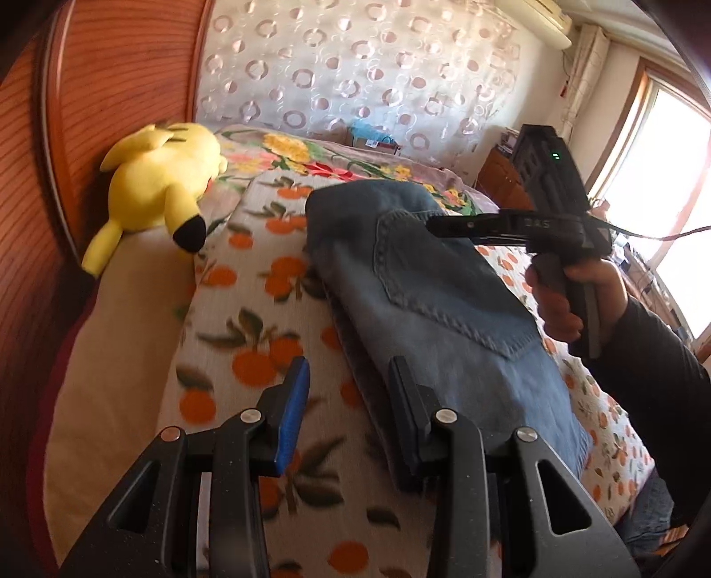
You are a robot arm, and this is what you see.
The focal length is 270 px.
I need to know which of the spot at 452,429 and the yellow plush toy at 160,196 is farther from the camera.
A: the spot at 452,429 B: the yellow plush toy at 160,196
B
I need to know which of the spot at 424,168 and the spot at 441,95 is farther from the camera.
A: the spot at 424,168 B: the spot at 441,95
B
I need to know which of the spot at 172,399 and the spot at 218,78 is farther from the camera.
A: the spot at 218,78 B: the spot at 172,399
A
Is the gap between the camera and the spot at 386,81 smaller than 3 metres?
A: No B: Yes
B
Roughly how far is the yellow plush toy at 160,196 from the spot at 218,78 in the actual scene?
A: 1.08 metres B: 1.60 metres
B
